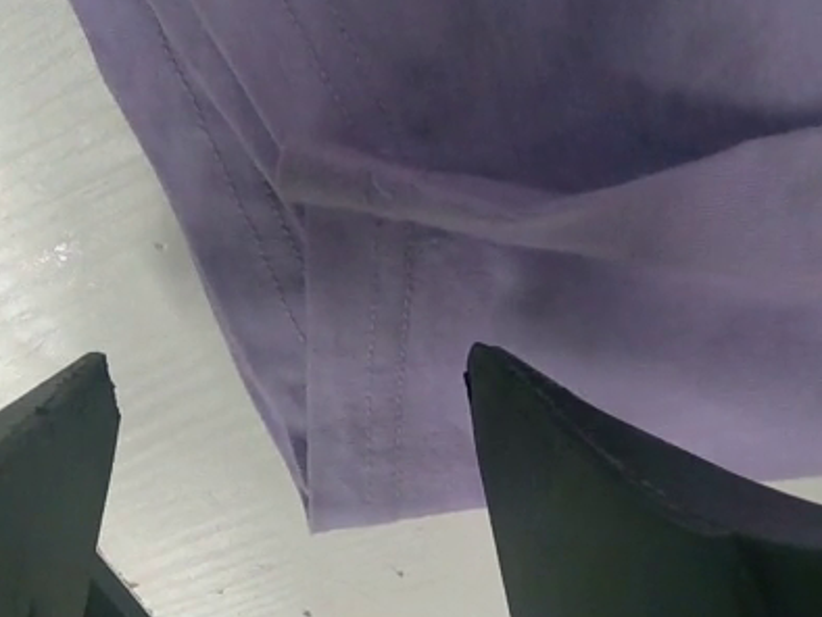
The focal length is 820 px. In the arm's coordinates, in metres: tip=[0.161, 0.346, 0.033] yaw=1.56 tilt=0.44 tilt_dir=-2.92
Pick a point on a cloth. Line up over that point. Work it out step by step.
Cloth: at (558, 63)
Where the gripper would land: (304, 311)
Gap right in the image ≈ 0.044 m
Gap up in the image ≈ 0.051 m
Image right, in the arm's axes = (cos(yaw), sin(yaw)) = (cos(1.56), sin(1.56)) = (0.011, 1.000)
Image up, in the arm's axes = (-sin(yaw), cos(yaw)) = (-1.000, 0.011)
Move = gap right * image right + gap up * image up = 0.044 * (0.011, 1.000) + 0.051 * (-1.000, 0.011) = (-0.051, 0.045) m
New position = tip + move = (0.161, 0.346) + (-0.051, 0.045) = (0.110, 0.391) m
Distance to move = sqrt((-0.051)^2 + 0.045^2) = 0.068 m
Lined up already (within 0.02 m)? 0.068 >= 0.02, so no
